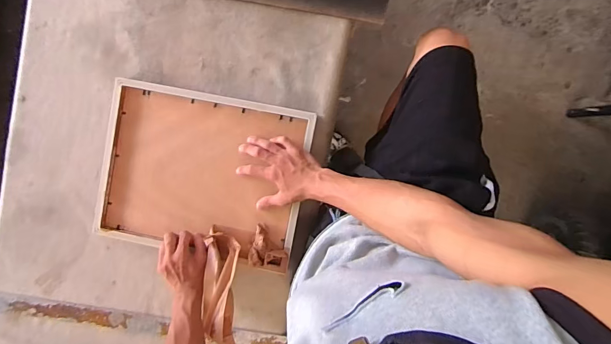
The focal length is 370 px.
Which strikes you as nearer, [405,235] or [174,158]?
[405,235]

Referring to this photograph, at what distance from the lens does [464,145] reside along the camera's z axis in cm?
61.2

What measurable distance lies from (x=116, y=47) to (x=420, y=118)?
57.9cm

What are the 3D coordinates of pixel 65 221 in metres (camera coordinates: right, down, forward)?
(-0.473, 0.098, 0.705)

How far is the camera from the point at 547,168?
1.451 m

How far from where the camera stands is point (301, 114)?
2.182 feet

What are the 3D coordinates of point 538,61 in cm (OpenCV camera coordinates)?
(85.5, -41.1, 142.3)

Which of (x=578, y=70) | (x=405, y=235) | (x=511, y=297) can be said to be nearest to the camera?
(x=511, y=297)

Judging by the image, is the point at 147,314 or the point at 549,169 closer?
the point at 147,314

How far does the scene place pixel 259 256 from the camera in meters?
0.659

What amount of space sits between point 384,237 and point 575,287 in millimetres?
268

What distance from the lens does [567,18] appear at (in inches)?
56.49

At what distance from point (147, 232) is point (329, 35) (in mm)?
497

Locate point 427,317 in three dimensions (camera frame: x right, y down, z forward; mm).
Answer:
(83, 100, 264)

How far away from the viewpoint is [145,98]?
2.198 feet

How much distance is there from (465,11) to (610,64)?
556 mm

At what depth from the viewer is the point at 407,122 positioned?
668 mm

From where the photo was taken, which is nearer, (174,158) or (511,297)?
(511,297)

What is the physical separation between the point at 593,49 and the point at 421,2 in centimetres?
66.1

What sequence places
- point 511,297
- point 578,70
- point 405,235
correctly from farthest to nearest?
point 578,70, point 405,235, point 511,297

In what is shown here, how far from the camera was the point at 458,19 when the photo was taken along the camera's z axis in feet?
4.516

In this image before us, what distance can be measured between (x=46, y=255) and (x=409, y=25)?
4.417 feet

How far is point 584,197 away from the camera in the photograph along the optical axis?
142.2 cm
